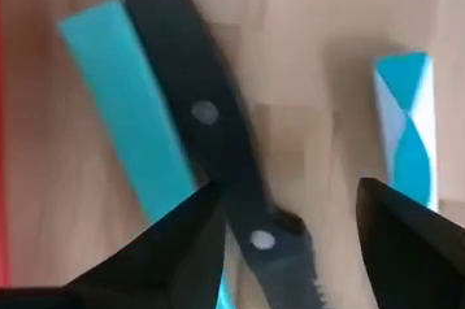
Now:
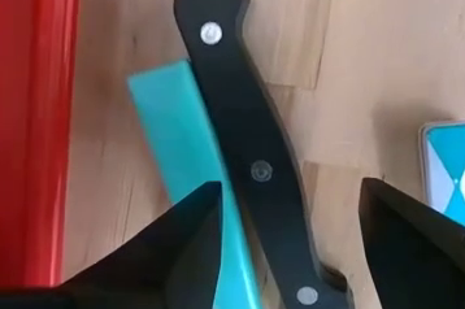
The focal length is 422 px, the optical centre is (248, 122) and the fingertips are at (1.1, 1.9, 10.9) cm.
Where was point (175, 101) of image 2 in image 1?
[112, 45]
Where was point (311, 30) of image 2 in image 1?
out of view
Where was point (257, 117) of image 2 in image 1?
[200, 59]
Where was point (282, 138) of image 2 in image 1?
[227, 79]
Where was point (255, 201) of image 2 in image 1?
[202, 145]
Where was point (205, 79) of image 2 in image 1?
[142, 20]
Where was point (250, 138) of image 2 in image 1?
[193, 80]
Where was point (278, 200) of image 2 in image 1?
[227, 144]
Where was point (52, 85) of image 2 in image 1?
out of view
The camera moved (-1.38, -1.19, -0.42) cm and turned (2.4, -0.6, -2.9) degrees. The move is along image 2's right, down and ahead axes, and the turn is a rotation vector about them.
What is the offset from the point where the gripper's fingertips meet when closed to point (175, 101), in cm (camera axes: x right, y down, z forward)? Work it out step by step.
Match in image 1: (112, 45)
Lens distortion: small
Corrected for the turn = (112, 45) rotated by (-2.4, 0.6, 2.9) degrees = (121, 57)
Disparity in x = 121 - 175 = -54 px
Pixels from centre = 121 - 248 = -127 px
Depth = (focal length * move right - pixels from centre * move ahead) / disparity = (422 * (-1.38) - (-127) * (-0.42)) / (-54) = (-582.36 - 53.34) / (-54) = -635.7 / (-54) = 11.8 cm
Right of the camera = (x - centre x) * depth / focal length = (175 - 248) * 11.8 / 422 = -2.0 cm
Down from the camera = (y - centre y) * depth / focal length = (101 - 122) * 11.8 / 422 = -0.6 cm
Offset = (right, down, depth) - fingertips = (-2.0, -0.6, 11.8) - (1.1, 1.9, 10.9) = (-3.1, -2.5, 0.9) cm
Between the fingers? no
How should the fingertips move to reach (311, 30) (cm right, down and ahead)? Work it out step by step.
Match in image 1: out of view, so can't triangulate
Estimated depth ~ 12.0 cm
Right of the camera = (x - centre x) * depth / focal length = (311 - 248) * 12.0 / 422 = 1.8 cm
Down from the camera = (y - centre y) * depth / focal length = (30 - 122) * 12.0 / 422 = -2.6 cm
Offset = (right, down, depth) - fingertips = (1.8, -2.6, 12.0) - (1.1, 1.9, 10.9) = (0.7, -4.5, 1.1) cm
Between the fingers? no
